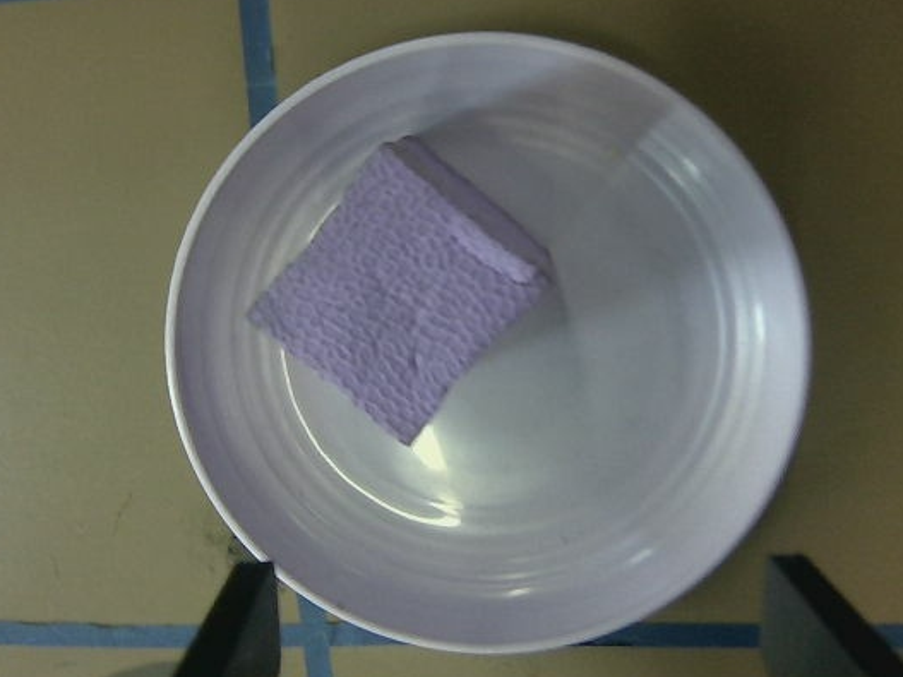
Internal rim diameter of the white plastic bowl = 19.1 centimeters
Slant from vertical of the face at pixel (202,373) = 52 degrees
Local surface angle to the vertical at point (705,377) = 67 degrees
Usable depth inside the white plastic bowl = 2.5 centimeters
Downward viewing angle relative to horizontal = 73 degrees
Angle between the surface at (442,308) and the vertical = 83 degrees
